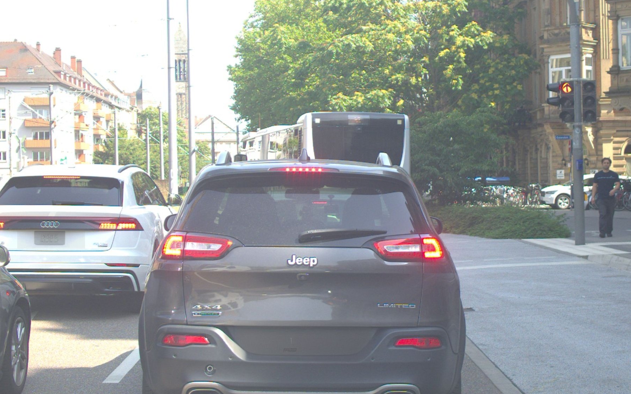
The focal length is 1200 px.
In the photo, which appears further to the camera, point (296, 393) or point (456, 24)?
point (456, 24)

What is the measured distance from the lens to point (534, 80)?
71.6 m

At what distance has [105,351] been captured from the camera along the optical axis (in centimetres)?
1060

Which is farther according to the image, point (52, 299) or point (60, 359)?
point (52, 299)

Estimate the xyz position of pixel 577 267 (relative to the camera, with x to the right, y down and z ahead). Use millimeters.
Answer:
(3987, 1061, 18377)

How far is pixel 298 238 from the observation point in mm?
6267

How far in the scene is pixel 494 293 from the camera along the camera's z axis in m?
15.4

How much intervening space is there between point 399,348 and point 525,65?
58.2 meters

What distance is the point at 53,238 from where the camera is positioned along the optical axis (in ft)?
41.1

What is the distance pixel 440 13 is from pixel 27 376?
5559 centimetres

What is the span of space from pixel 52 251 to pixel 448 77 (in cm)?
5595

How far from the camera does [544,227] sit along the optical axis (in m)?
27.0

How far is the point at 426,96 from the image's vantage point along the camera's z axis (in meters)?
66.1

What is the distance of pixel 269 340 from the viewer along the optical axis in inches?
246

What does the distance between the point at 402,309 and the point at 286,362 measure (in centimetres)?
66

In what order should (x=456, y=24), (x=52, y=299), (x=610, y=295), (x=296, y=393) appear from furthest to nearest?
(x=456, y=24) → (x=610, y=295) → (x=52, y=299) → (x=296, y=393)

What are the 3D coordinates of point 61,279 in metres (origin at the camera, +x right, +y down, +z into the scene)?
(-2.64, 0.85, 12.49)

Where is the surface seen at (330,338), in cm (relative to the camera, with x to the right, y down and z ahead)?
(8, 72, 619)

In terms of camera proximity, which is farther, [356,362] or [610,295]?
[610,295]

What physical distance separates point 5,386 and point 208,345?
7.43 feet

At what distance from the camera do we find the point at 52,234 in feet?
40.8

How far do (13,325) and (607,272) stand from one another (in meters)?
11.5

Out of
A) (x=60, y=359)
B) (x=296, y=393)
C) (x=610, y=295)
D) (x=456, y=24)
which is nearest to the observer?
(x=296, y=393)
